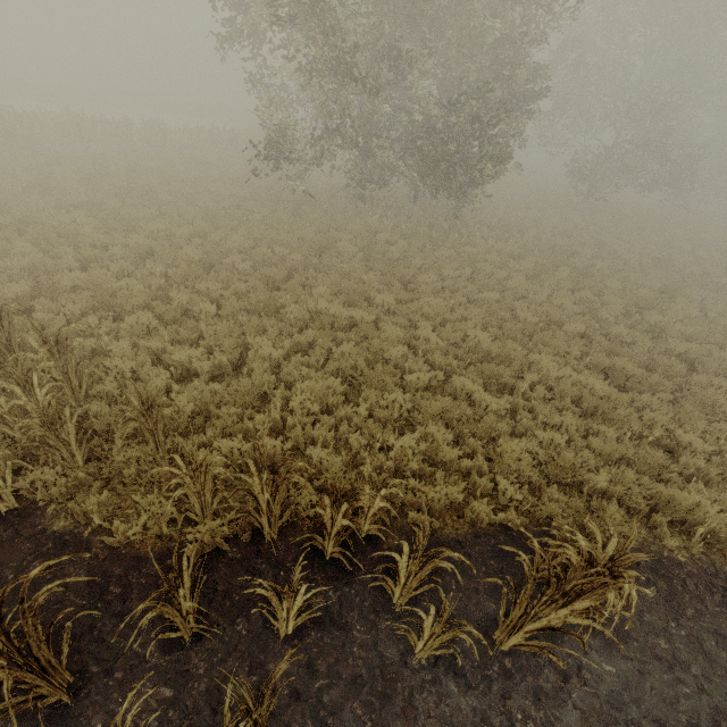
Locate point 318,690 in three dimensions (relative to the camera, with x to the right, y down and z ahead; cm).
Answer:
(-45, 325, 362)

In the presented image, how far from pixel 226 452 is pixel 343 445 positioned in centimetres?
187

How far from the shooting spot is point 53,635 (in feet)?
12.1

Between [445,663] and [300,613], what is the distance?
1668mm

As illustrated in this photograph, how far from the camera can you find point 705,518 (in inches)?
218

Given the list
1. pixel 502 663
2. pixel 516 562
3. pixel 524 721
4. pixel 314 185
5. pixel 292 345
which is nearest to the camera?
pixel 524 721

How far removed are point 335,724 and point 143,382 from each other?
5.92 meters

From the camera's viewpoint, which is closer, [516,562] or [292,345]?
[516,562]

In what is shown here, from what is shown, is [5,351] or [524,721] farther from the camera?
[5,351]

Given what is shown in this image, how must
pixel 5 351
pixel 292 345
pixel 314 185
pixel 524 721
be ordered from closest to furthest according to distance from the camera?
pixel 524 721
pixel 5 351
pixel 292 345
pixel 314 185

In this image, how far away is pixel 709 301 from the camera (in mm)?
14281

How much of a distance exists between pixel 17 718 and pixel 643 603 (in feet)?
22.5

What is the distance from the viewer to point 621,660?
4.19 metres

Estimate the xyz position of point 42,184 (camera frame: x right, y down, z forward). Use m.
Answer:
(-12.65, -7.05, 14.33)

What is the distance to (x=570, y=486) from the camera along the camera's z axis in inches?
240

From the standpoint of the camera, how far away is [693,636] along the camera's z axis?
4492 millimetres

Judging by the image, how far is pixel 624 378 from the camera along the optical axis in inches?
337

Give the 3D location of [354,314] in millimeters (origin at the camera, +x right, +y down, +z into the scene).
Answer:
(-211, -1222, 8992)

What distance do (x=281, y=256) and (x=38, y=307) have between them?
6.50m

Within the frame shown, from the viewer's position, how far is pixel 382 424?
6.68m

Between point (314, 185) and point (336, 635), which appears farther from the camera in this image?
point (314, 185)

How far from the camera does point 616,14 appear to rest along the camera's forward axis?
27.1 meters
